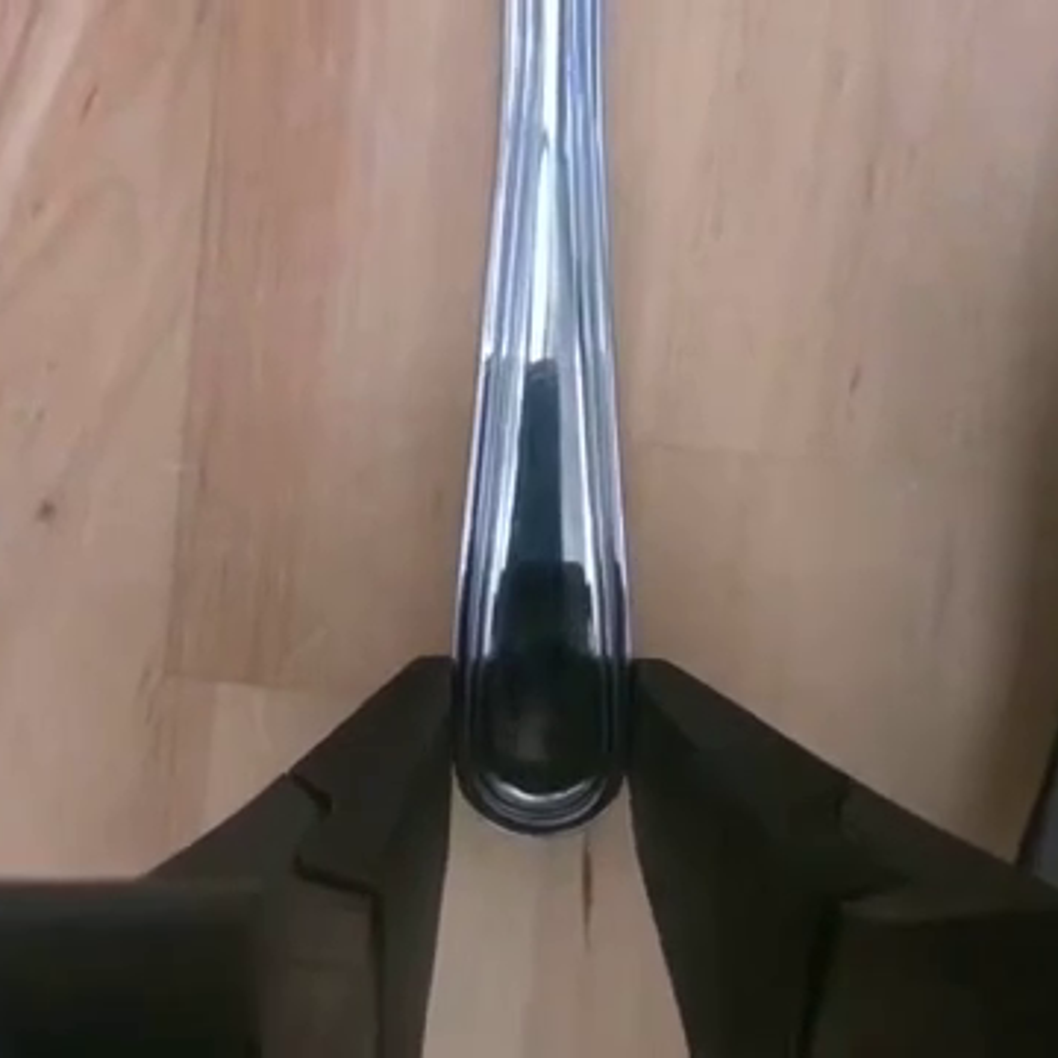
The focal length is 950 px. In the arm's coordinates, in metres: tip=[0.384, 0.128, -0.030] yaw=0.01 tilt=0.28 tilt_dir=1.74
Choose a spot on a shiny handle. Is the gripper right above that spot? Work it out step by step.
Shiny handle: pixel (542, 706)
Spot straight below the gripper: (556, 694)
Offset right in the image ≈ -0.003 m
Offset up in the image ≈ 0.004 m
Image right, in the arm's axes = (cos(yaw), sin(yaw)) = (cos(0.01), sin(0.01)) = (1.000, 0.010)
Image up, in the arm's axes = (-sin(yaw), cos(yaw)) = (-0.010, 1.000)
Move = offset right × image right + offset up × image up = -0.003 × (1.000, 0.010) + 0.004 × (-0.010, 1.000) = (-0.003, 0.004) m
Target = tip + move = (0.384, 0.128) + (-0.003, 0.004) = (0.381, 0.132) m
Length of the move = √((-0.003)² + 0.004²) = 0.005 m
Lined up (within 0.02 m)? 0.005 < 0.02, so yes
